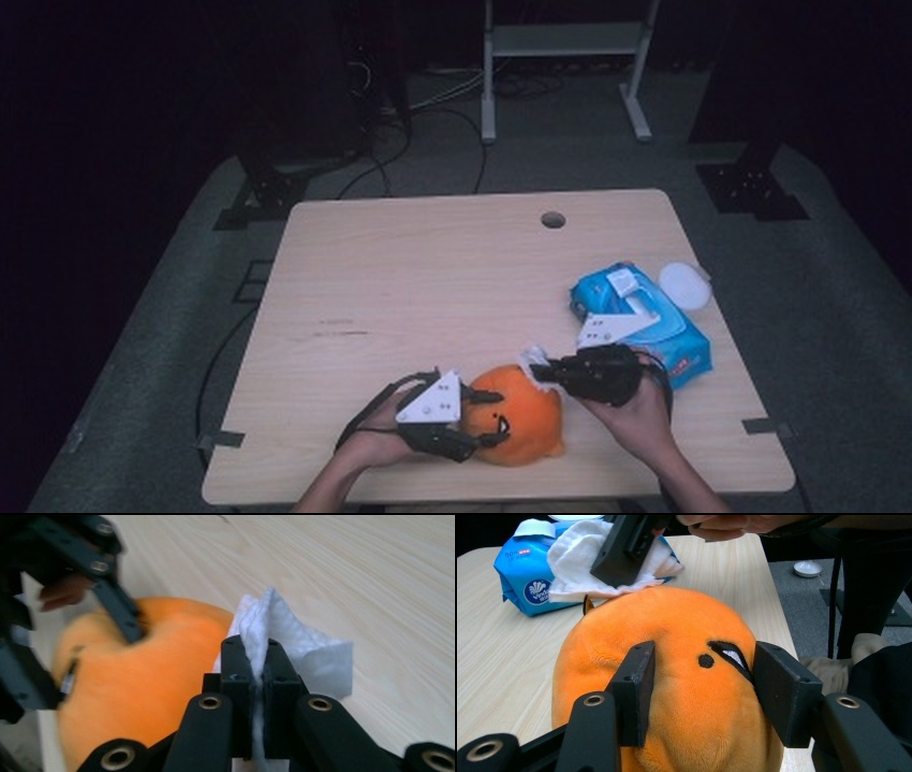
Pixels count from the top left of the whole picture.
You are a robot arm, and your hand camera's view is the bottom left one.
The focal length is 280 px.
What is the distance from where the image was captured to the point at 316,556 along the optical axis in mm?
293

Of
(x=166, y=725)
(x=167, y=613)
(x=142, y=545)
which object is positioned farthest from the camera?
(x=142, y=545)

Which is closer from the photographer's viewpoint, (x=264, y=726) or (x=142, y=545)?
(x=264, y=726)

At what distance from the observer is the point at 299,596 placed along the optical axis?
26.0 cm

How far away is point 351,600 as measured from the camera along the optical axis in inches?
9.79

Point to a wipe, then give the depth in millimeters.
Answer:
(296, 643), 103 millimeters

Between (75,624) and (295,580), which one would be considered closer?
(75,624)

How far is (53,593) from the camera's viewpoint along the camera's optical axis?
0.186m

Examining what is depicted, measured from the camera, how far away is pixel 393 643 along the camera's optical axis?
21.6 centimetres

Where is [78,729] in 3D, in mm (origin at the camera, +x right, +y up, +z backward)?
(-62, -35, -113)

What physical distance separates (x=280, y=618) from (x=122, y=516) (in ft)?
1.296

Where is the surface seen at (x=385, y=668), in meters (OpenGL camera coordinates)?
(0.114, -0.018, -0.204)

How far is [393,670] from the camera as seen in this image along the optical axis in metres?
0.203

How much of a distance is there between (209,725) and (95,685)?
0.247 feet

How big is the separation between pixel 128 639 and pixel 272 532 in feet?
0.855

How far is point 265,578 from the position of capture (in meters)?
0.281

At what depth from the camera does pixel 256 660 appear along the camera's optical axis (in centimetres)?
8.8

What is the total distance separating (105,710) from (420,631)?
0.755ft
